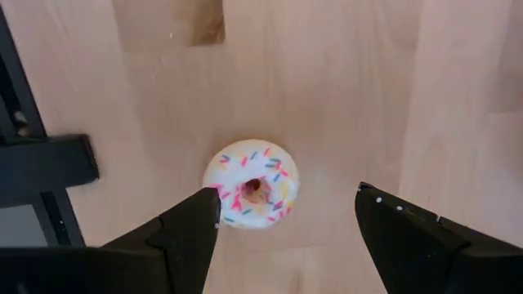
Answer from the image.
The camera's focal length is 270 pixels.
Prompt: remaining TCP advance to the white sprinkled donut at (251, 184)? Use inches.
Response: Approx. 0.8in.

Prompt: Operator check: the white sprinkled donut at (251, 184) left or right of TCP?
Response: Hmm, left.

